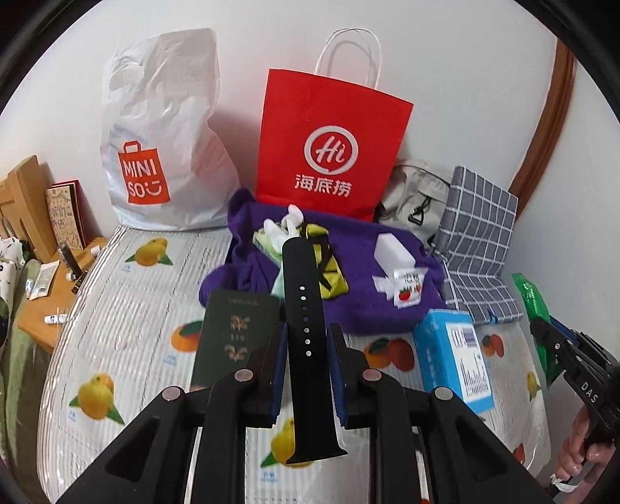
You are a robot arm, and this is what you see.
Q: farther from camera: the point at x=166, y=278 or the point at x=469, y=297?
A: point at x=469, y=297
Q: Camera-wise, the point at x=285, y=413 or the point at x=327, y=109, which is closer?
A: point at x=285, y=413
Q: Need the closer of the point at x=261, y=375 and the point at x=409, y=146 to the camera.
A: point at x=261, y=375
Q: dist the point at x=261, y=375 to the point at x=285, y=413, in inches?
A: 7.5
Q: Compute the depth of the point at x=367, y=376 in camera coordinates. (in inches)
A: 3.1
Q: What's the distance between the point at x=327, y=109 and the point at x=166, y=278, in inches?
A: 13.5
